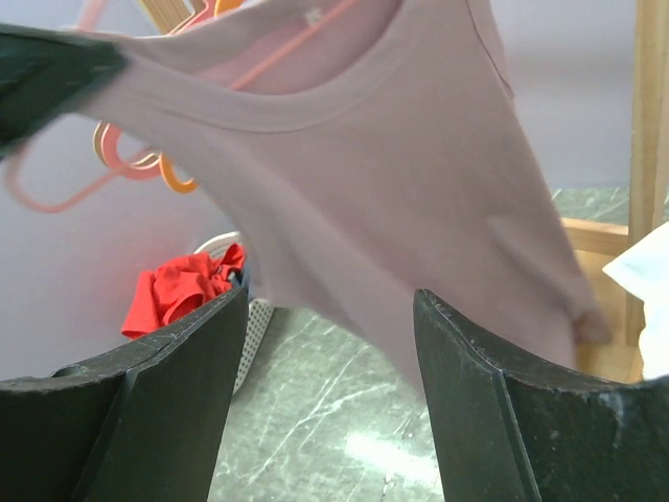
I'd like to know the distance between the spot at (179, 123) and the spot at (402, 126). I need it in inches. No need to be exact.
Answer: approx. 7 in
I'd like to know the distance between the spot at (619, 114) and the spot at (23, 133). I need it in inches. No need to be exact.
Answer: approx. 26 in
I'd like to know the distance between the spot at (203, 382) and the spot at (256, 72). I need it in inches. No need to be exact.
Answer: approx. 9 in
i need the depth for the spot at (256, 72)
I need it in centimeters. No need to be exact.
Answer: approx. 27 cm
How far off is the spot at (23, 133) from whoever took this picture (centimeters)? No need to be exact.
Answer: approx. 21 cm
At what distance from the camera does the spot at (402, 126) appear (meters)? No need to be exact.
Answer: approx. 0.33 m
